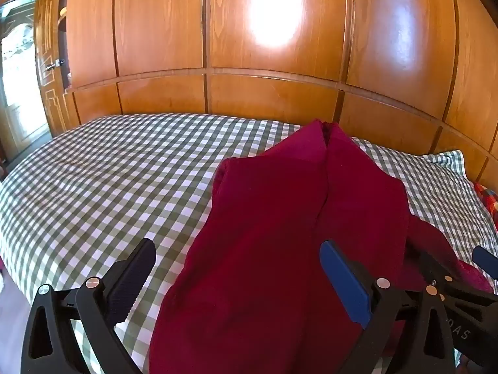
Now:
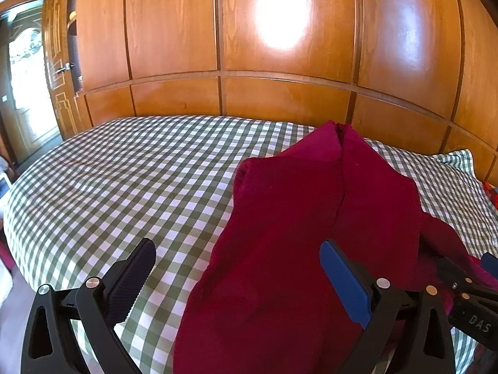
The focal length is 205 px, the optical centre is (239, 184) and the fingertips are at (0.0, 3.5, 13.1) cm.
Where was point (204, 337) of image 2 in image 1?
[177, 342]
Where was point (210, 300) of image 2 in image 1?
[184, 304]
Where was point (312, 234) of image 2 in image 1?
[292, 238]
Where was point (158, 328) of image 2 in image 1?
[134, 330]
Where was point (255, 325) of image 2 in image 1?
[229, 331]
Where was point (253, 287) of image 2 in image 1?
[227, 292]
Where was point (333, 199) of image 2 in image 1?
[315, 200]
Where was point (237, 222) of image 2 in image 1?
[215, 223]
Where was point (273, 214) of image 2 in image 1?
[252, 216]
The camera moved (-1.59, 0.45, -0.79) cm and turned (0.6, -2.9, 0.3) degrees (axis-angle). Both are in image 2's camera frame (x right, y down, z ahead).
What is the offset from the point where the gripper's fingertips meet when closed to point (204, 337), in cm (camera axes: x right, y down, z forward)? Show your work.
Match in image 1: (177, 342)
Lens distortion: too large to triangulate
Depth ≈ 14.6 cm
Right of the camera ≈ -3.3 cm
Down from the camera ≈ 13.9 cm
Offset = (right, down, depth) - fingertips = (-3.3, 13.9, 14.6) - (0.0, 3.5, 13.1) = (-3.3, 10.4, 1.5) cm
Between the fingers? no
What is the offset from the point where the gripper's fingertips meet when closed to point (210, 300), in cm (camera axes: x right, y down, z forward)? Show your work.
Match in image 1: (184, 304)
Lens distortion: too large to triangulate
Depth ≈ 18.0 cm
Right of the camera ≈ -3.0 cm
Down from the camera ≈ 11.6 cm
Offset = (right, down, depth) - fingertips = (-3.0, 11.6, 18.0) - (0.0, 3.5, 13.1) = (-3.0, 8.1, 4.9) cm
Between the fingers? no
